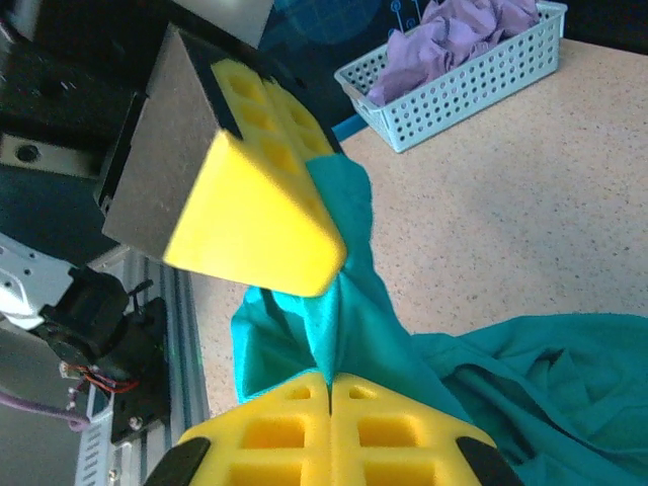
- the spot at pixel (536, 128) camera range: 51.7 centimetres.
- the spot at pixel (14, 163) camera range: 11.4 centimetres.
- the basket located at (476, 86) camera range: 55.3 centimetres.
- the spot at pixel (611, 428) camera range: 25.3 centimetres.
